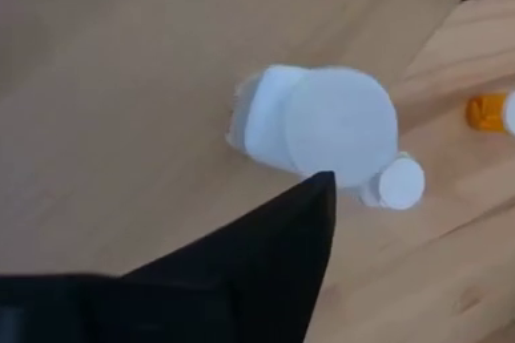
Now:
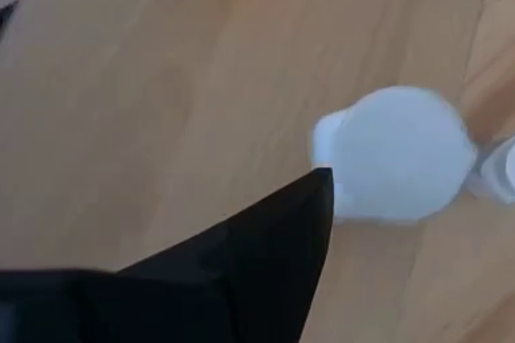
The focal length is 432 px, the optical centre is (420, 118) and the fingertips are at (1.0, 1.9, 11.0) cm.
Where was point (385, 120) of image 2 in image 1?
[342, 98]
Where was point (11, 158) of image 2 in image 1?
out of view
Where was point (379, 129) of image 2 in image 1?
[334, 103]
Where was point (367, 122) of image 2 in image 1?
[327, 93]
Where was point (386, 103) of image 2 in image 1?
[349, 82]
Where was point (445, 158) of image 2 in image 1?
[375, 150]
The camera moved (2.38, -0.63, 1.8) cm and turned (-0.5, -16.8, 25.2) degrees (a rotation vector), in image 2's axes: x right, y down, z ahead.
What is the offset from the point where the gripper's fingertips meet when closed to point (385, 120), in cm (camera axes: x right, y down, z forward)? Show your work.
Same point in image 1: (342, 98)
Lens distortion: small
With the camera's turn undone = (342, 98) rotated by (0.5, 16.8, -25.2) degrees = (464, 102)
Disparity in x = 464 − 385 = 79 px
Pixels from centre = 464 − 420 = 44 px
Depth = (focal length × move right − pixels from centre × move ahead) / disparity = (432 × 2.38 − 44 × 1.8) / 79 = (1028.16 − 79.2) / 79 = 948.96 / 79 = 12.0 cm
Right of the camera = (x − centre x) × depth / focal length = (385 − 420) × 12.0 / 432 = -1.0 cm
Down from the camera = (y − centre y) × depth / focal length = (120 − 118) × 12.0 / 432 = 0.1 cm
From the fingertips = (right, down, depth) − fingertips = (-1.0, 0.1, 12.0) − (1.0, 1.9, 11.0) = (-2.0, -1.8, 1.0) cm
Would closing now pinch that exact spot? no
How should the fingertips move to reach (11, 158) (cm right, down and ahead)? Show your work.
Same point in image 1: out of view, so can't triangulate
Depth by eye ≈ 17.2 cm
Right of the camera ≈ -16.5 cm
Down from the camera ≈ 1.6 cm
From the fingertips = (right, down, depth) − fingertips = (-16.5, 1.6, 17.2) − (1.0, 1.9, 11.0) = (-17.5, -0.3, 6.2) cm
Would closing now pinch that exact spot? no
